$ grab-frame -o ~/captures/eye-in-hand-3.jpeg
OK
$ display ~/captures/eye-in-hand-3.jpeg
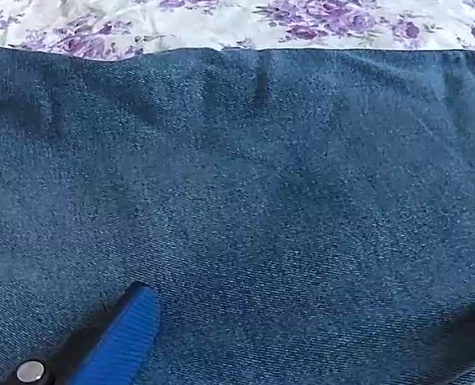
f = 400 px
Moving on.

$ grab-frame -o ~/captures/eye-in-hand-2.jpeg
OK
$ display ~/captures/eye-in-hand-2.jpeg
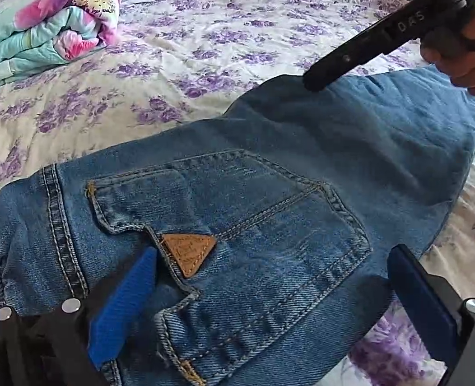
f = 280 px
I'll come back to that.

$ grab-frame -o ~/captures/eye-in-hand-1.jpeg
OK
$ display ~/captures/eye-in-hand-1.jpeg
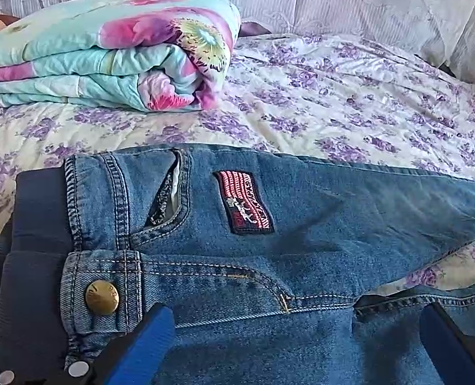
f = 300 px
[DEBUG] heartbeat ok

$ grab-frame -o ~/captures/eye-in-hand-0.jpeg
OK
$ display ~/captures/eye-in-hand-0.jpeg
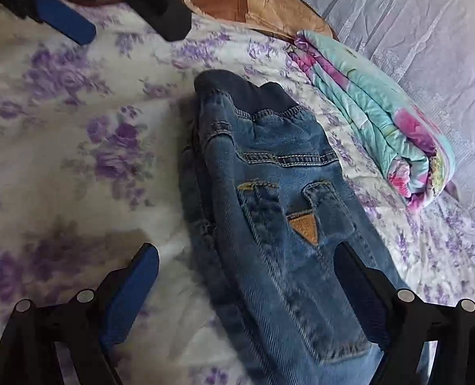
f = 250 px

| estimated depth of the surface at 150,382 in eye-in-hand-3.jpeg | 9.4 cm |
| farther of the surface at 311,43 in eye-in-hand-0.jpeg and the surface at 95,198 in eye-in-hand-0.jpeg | the surface at 311,43 in eye-in-hand-0.jpeg |
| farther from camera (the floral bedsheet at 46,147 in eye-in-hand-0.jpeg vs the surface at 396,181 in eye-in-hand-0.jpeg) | the surface at 396,181 in eye-in-hand-0.jpeg |
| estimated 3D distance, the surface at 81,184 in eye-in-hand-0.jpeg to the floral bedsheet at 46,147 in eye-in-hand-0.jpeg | 3.7 cm |
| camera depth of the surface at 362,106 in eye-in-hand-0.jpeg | 40.4 cm |
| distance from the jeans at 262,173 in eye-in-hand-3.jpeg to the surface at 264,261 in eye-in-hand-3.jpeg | 3.3 cm |
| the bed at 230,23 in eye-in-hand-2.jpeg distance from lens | 43.6 cm |
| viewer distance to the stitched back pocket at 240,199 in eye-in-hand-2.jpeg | 13.9 cm |
